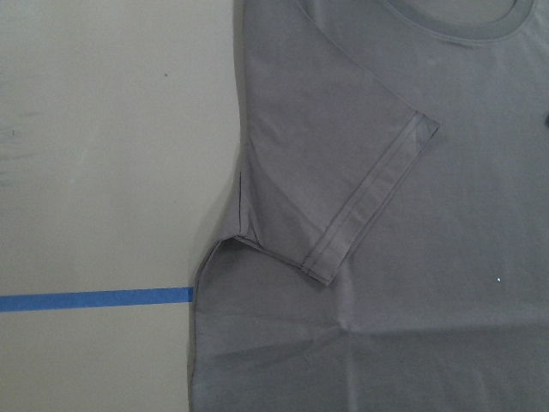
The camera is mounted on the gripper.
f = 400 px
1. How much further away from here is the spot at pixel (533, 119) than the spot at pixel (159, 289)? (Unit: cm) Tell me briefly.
Approximately 9.5 centimeters.
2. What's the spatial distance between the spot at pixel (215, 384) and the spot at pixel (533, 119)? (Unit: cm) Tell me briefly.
About 35.4 centimeters, straight-line.
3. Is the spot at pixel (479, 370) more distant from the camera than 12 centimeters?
yes
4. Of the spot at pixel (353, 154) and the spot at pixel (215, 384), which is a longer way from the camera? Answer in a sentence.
It's the spot at pixel (353, 154).
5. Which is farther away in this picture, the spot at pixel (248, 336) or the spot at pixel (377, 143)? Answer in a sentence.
The spot at pixel (377, 143) is more distant.
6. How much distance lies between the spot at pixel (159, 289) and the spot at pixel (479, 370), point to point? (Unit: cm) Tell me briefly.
About 23.8 centimeters apart.
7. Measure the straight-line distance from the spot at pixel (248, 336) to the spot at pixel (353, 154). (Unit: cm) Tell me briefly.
Close to 16.2 centimeters.
